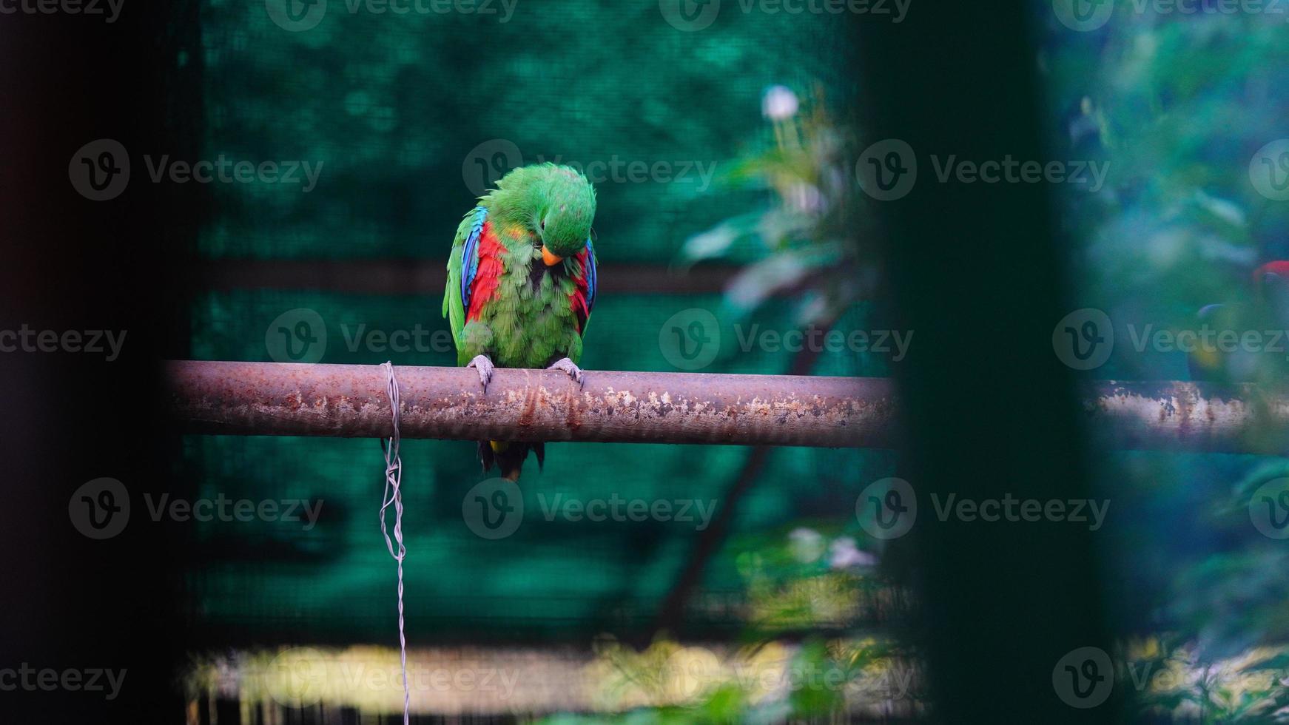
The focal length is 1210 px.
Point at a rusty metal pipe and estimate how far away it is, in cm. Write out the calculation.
Pixel: (533, 403)
Opposite edges: (172, 398), (894, 413)
Apparent span = √((894 - 172)² + (413 - 398)²) = 722 px
True span ≈ 51.8 cm
Depth = focal length · true span / apparent span = 1210 · 51.8 / 722 = 86.8 cm
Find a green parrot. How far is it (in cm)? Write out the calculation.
Pixel: (524, 285)
Opposite edges: (503, 476), (542, 163)
Apparent span = √((542 - 503)² + (476 - 163)²) = 315 px
True span ≈ 29.5 cm
Depth = focal length · true span / apparent span = 1210 · 29.5 / 315 = 113.3 cm
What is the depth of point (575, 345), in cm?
115.5
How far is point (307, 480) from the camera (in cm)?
103.0
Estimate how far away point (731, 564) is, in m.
1.034
